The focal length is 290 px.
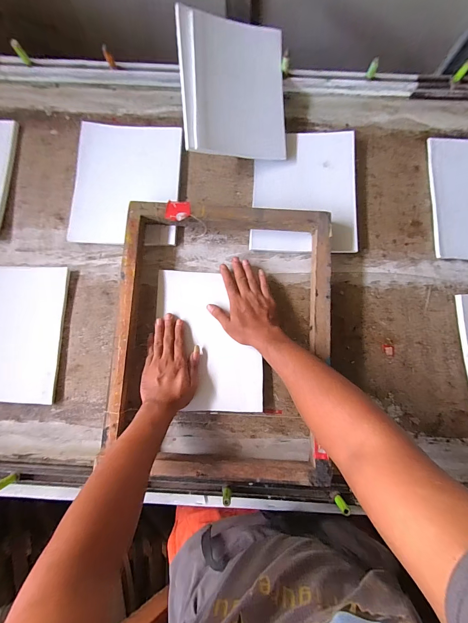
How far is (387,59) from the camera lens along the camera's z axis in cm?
94.7

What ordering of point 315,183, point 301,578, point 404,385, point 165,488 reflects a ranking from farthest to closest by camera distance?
point 315,183, point 404,385, point 165,488, point 301,578

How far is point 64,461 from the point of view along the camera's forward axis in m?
0.537

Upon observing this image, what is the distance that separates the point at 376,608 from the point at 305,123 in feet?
2.577

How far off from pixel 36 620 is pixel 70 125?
2.601 feet

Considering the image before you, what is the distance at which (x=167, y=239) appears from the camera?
0.599 m

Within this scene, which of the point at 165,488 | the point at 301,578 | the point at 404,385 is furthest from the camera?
the point at 404,385

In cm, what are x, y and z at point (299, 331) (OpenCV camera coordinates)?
(13.1, 4.0, 57.8)

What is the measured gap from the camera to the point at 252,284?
1.852 ft

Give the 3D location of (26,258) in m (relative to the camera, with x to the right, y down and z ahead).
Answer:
(-0.426, -0.110, 0.589)

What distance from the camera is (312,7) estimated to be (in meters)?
0.960

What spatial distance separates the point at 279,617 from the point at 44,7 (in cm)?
140.1

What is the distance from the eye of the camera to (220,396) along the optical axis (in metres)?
0.550

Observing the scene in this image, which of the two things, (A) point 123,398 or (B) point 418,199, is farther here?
(B) point 418,199

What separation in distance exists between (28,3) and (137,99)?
1.823 ft

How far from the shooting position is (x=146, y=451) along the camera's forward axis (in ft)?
1.359

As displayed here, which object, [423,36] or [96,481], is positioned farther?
[423,36]

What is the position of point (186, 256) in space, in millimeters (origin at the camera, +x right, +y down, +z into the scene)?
(-100, -115, 599)

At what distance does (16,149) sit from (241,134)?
1.569ft

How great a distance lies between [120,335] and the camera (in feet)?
1.729

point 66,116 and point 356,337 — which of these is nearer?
point 356,337

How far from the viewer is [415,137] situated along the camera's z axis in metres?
0.622

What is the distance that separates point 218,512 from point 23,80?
3.304 feet
